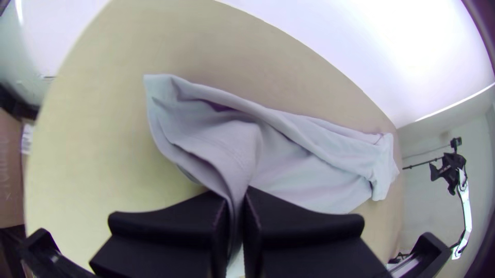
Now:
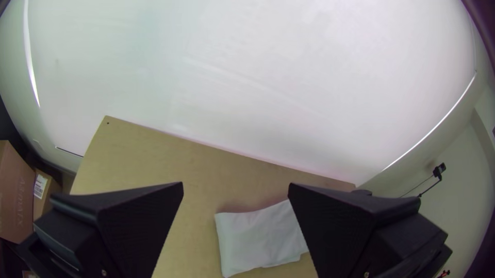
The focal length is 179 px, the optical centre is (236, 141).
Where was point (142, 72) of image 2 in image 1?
out of view
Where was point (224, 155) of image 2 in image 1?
[310, 52]
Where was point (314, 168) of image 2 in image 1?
[376, 96]
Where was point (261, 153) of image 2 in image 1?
[343, 62]
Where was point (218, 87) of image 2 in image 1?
out of view
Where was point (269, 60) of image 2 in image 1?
out of view
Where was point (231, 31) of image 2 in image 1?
out of view
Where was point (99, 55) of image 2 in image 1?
out of view
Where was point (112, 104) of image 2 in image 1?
out of view
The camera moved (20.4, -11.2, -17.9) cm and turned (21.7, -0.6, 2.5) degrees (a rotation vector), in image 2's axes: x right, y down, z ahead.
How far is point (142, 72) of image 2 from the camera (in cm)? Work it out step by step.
Match in image 1: out of view, so can't triangulate
Estimated depth ≈ 36.1 cm
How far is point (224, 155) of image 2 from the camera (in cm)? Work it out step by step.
Match in image 1: (310, 52)
Lens distortion: too large to triangulate
Estimated depth ≈ 56.7 cm
